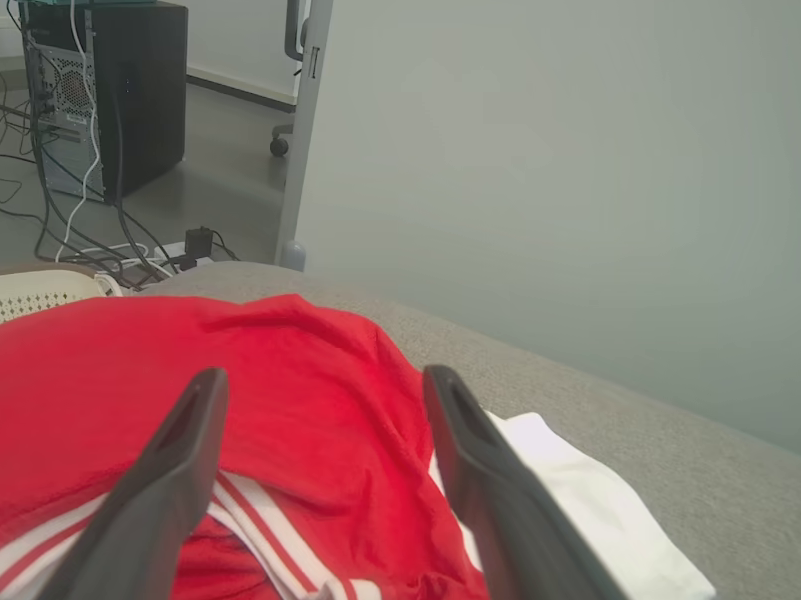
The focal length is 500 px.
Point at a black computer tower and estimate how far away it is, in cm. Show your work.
Position in the image: (136, 32)
Opposite edges: (105, 5), (106, 195)
Span in pixels = sqrt((106 - 105)^2 + (195 - 5)^2) = 190 px
True span: about 43.0 cm
Depth = focal length * true span / span in pixels = 500 * 43.0 / 190 = 113.2 cm
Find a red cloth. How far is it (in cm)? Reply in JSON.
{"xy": [7, 435], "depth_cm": 16.2}
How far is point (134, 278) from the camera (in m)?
1.01
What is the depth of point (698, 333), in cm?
57.2
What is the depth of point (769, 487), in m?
0.29
